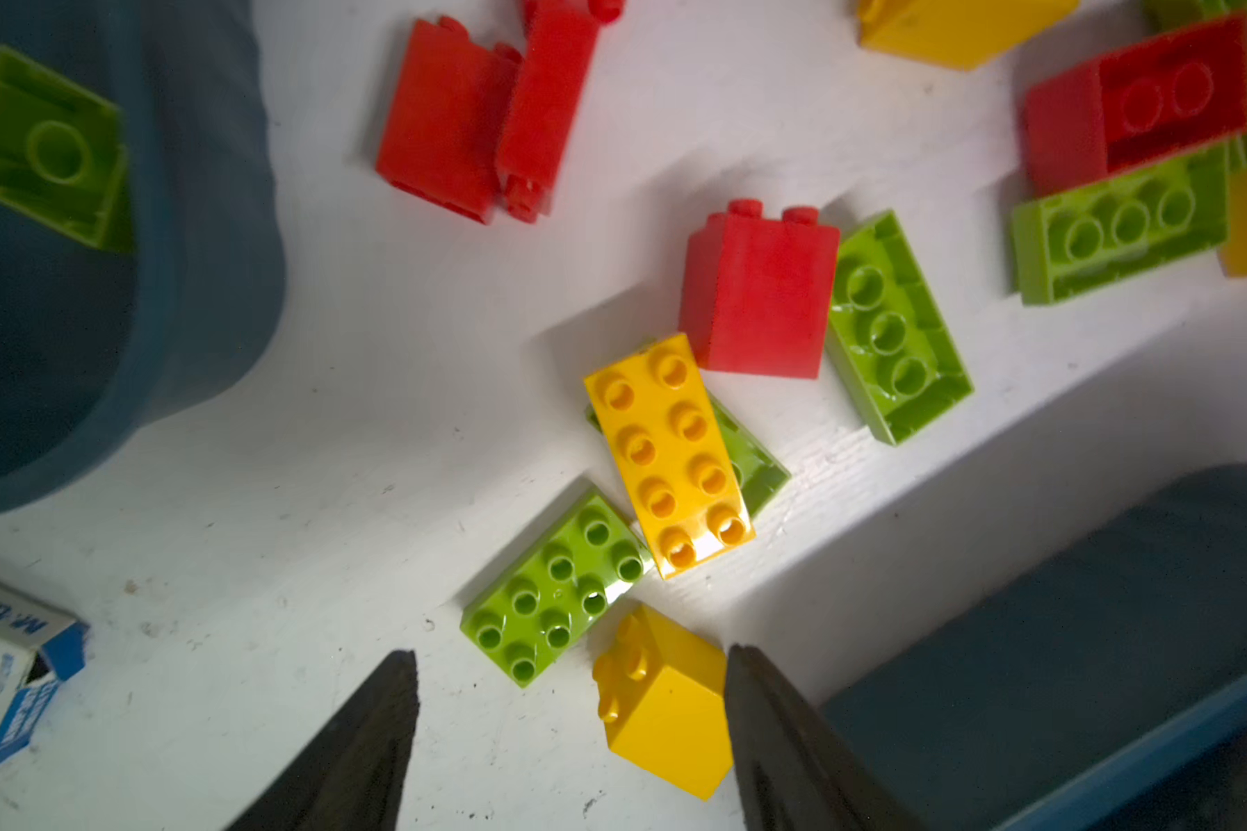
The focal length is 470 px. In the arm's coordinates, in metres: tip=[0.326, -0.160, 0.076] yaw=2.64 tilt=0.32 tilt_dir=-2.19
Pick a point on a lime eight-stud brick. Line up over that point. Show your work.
Lime eight-stud brick: at (579, 568)
Spot straight below the gripper: (564, 544)
Error right in the picture ≈ 0.005 m
Error up in the picture ≈ -0.009 m
Picture right, in the arm's axes = (cos(yaw), sin(yaw)) = (cos(2.64), sin(2.64)) = (-0.877, 0.481)
Picture up, in the arm's axes = (-sin(yaw), cos(yaw)) = (-0.481, -0.877)
Move = error right × picture right + error up × picture up = 0.005 × (-0.877, 0.481) + (-0.009) × (-0.481, -0.877) = (0.000, 0.010) m
New position = tip + move = (0.326, -0.160) + (0.000, 0.010) = (0.326, -0.150) m
Length of the move = √(0.000² + 0.010²) = 0.010 m
Lined up before the move (within 0.02 m)? 0.010 < 0.02, so yes
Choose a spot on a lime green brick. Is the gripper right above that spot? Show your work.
Lime green brick: at (46, 155)
Spot straight below the gripper: (564, 544)
Error right in the picture ≈ -0.127 m
Error up in the picture ≈ 0.105 m
Picture right, in the arm's axes = (cos(yaw), sin(yaw)) = (cos(2.64), sin(2.64)) = (-0.877, 0.481)
Picture up, in the arm's axes = (-sin(yaw), cos(yaw)) = (-0.481, -0.877)
Move = error right × picture right + error up × picture up = -0.127 × (-0.877, 0.481) + 0.105 × (-0.481, -0.877) = (0.061, -0.153) m
New position = tip + move = (0.326, -0.160) + (0.061, -0.153) = (0.387, -0.313) m
Length of the move = √(0.061² + (-0.153)²) = 0.165 m
Lined up (within 0.02 m)? 0.165 ≥ 0.02, so no
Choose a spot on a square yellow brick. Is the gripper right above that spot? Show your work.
Square yellow brick: at (662, 670)
Spot straight below the gripper: (564, 544)
Error right in the picture ≈ 0.029 m
Error up in the picture ≈ -0.031 m
Picture right, in the arm's axes = (cos(yaw), sin(yaw)) = (cos(2.64), sin(2.64)) = (-0.877, 0.481)
Picture up, in the arm's axes = (-sin(yaw), cos(yaw)) = (-0.481, -0.877)
Move = error right × picture right + error up × picture up = 0.029 × (-0.877, 0.481) + (-0.031) × (-0.481, -0.877) = (-0.011, 0.041) m
New position = tip + move = (0.326, -0.160) + (-0.011, 0.041) = (0.315, -0.119) m
Length of the move = √((-0.011)² + 0.041²) = 0.042 m
Lined up (within 0.02 m)? 0.042 ≥ 0.02, so no
